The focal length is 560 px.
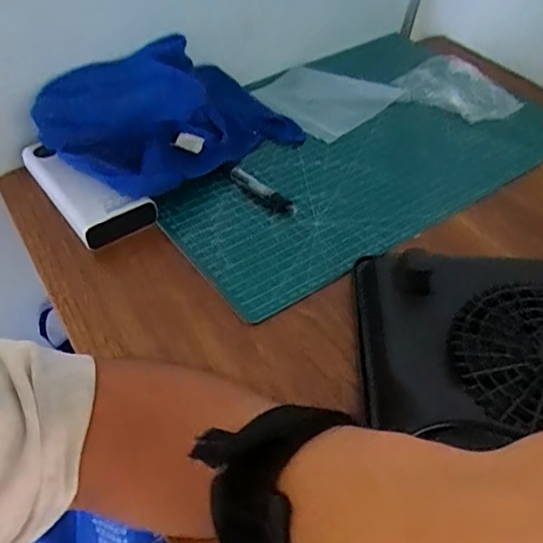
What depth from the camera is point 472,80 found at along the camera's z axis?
620 millimetres

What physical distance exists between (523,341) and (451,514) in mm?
221

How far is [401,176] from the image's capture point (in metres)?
0.54

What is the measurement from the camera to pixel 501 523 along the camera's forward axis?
149mm

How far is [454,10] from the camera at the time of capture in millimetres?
767

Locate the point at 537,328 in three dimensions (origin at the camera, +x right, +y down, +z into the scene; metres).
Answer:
(0.167, 0.036, 0.350)

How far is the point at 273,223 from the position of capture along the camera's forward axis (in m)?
0.49

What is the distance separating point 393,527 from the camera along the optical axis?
6.01 inches

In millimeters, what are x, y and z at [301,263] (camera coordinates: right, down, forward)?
(25, -6, 455)

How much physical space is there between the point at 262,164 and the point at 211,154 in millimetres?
51

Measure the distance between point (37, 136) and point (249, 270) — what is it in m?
0.25

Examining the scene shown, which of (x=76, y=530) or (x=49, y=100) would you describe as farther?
(x=76, y=530)

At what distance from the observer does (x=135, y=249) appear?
0.47m

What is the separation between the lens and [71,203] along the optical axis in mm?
566

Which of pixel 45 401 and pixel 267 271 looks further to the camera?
pixel 267 271

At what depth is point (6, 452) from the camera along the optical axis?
0.765ft

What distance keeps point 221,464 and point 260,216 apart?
32.6 cm

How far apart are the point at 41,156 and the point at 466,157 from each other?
1.378ft

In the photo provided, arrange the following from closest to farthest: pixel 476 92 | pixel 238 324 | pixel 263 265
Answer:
pixel 238 324 → pixel 263 265 → pixel 476 92

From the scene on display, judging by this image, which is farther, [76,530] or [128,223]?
[76,530]

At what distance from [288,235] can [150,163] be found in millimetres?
145

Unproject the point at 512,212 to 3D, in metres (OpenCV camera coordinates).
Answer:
(0.219, -0.054, 0.507)

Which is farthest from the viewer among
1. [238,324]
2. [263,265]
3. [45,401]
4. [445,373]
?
[263,265]
